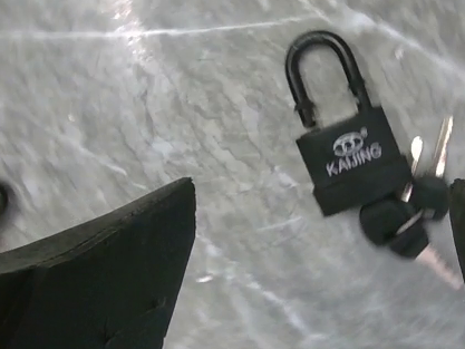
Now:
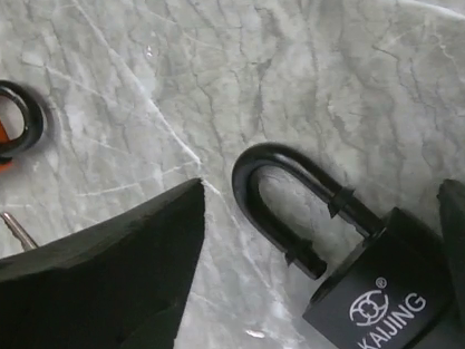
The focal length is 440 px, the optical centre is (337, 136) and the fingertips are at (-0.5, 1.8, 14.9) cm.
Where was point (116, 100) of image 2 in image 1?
[58, 158]
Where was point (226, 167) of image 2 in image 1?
[144, 168]
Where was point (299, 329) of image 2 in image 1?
[230, 256]
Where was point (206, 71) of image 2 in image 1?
[111, 113]
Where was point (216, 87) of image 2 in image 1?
[121, 120]
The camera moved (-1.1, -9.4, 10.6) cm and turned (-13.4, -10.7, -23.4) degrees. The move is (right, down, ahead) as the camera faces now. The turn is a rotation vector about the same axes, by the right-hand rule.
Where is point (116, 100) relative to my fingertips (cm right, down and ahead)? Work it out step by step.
In image 1: (58, 158)
Lens distortion: small
With the camera's turn undone = (58, 158) rotated by (13.4, 10.7, 23.4) degrees = (185, -33)
Disparity in y = -33 − 100 = -133 px
Pixels from centre = -33 − 136 = -169 px
Depth = (focal length × move down − pixels from centre × move ahead) / disparity = (440 × (-9.4) − (-169) × 10.6) / (-133) = (-4136 − (-1791.4)) / (-133) = -2344.6 / (-133) = 17.6 cm
Right of the camera = (x − centre x) × depth / focal length = (116 − 337) × 17.6 / 440 = -8.8 cm
Down from the camera = (y − centre y) × depth / focal length = (100 − 136) × 17.6 / 440 = -1.4 cm
From the fingertips = (right, down, depth) − fingertips = (-8.8, -1.4, 17.6) − (-0.5, 1.8, 14.9) = (-8.3, -3.2, 2.7) cm
Between the fingers? no
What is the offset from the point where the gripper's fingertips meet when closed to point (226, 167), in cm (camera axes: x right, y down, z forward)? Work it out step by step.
In image 1: (144, 168)
Lens distortion: small
With the camera's turn undone = (144, 168) rotated by (13.4, 10.7, 23.4) degrees = (253, 7)
Disparity in y = 7 − 167 = -160 px
Pixels from centre = 7 − 136 = -129 px
Depth = (focal length × move down − pixels from centre × move ahead) / disparity = (440 × (-9.4) − (-129) × 10.6) / (-160) = (-4136 − (-1367.4)) / (-160) = -2768.6 / (-160) = 17.3 cm
Right of the camera = (x − centre x) × depth / focal length = (226 − 337) × 17.3 / 440 = -4.4 cm
Down from the camera = (y − centre y) × depth / focal length = (167 − 136) × 17.3 / 440 = 1.2 cm
From the fingertips = (right, down, depth) − fingertips = (-4.4, 1.2, 17.3) − (-0.5, 1.8, 14.9) = (-3.9, -0.6, 2.4) cm
Between the fingers? no
